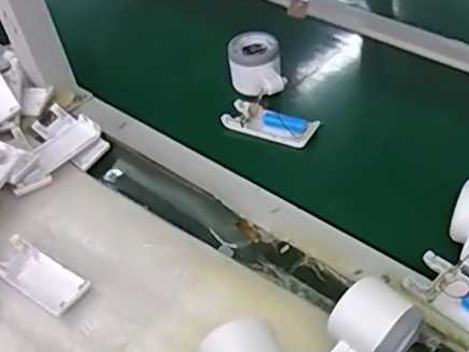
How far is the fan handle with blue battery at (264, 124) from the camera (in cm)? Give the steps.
Edges: (223, 114), (311, 139)
Real size: about 10.2 cm
Apparent size = sqrt((311 - 223)^2 + (139 - 114)^2) = 91 px
Focal length: about 610 px
Distance = focal length * real size / apparent size = 610 * 10.2 / 91 = 68.4 cm
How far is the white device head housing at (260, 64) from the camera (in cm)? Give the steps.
Edges: (257, 31), (257, 97)
Real size: about 7.6 cm
Apparent size = 97 - 31 = 66 px
Distance = focal length * real size / apparent size = 610 * 7.6 / 66 = 70.2 cm
